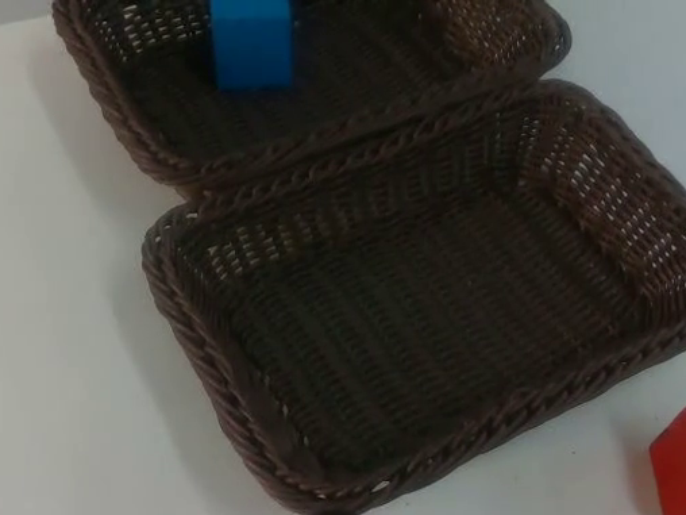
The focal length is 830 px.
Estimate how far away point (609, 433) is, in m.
0.460
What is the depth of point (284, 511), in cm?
42.4
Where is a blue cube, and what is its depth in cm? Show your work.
Pixel: (253, 54)
Edges: (213, 45), (290, 43)
Apparent size = sqrt((290 - 213)^2 + (45 - 43)^2) = 77 px
True size: about 4.9 cm
Depth = focal length * true size / apparent size = 830 * 4.9 / 77 = 52.8 cm
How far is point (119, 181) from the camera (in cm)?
53.4
